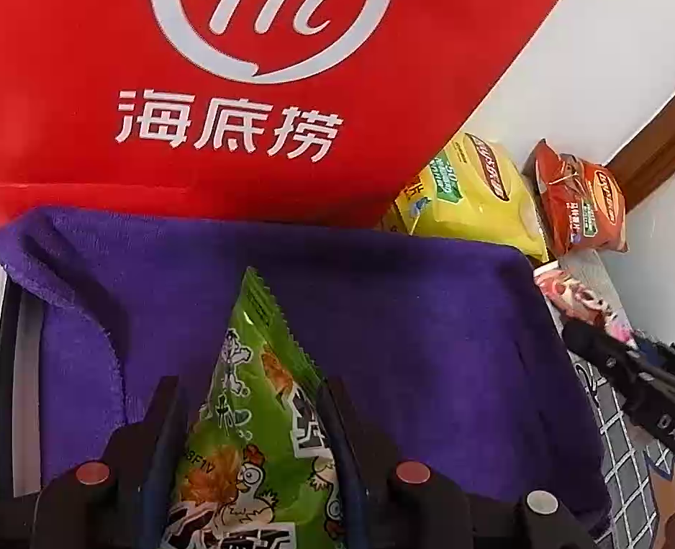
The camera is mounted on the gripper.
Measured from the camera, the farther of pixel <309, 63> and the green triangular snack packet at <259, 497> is pixel <309, 63>.
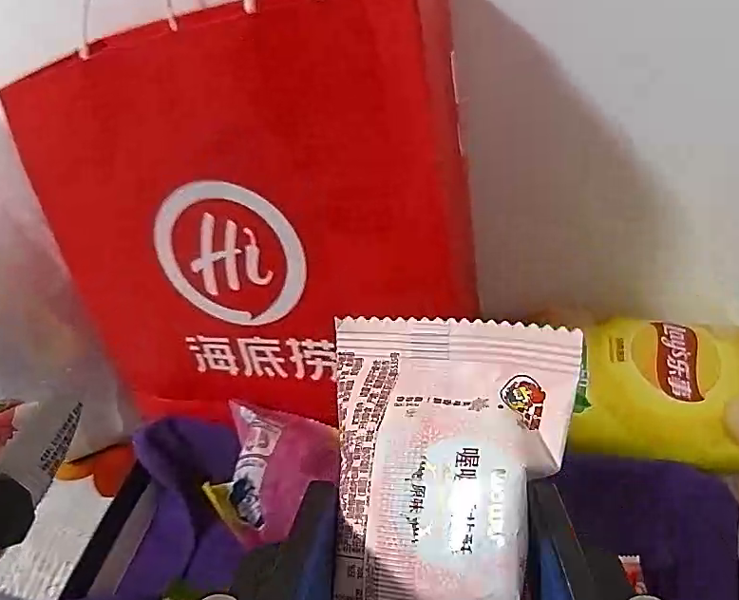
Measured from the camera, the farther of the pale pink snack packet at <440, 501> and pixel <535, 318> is pixel <535, 318>.
